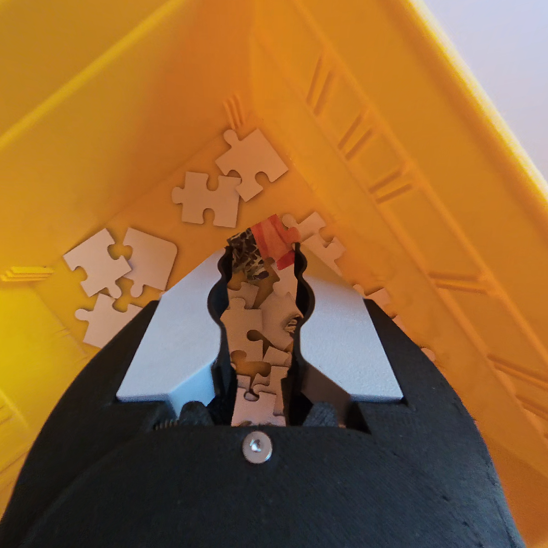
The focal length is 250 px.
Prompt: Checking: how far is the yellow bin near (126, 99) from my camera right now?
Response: around 9.7 cm

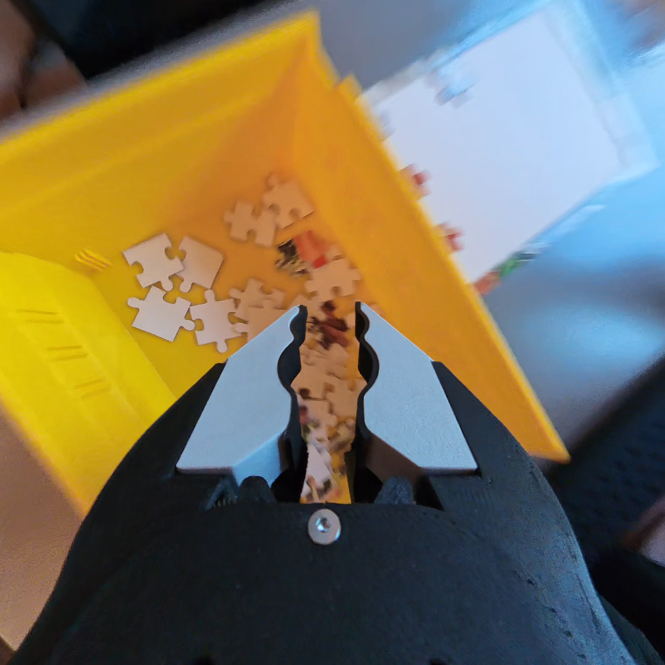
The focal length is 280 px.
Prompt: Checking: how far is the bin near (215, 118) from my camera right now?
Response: around 15.9 cm

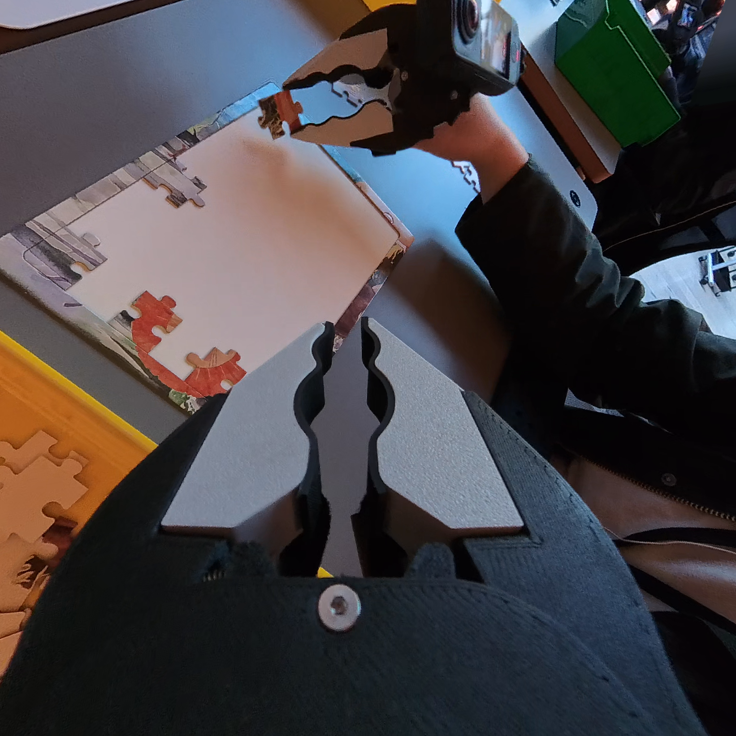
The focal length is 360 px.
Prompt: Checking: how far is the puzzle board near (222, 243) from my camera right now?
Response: around 28.6 cm

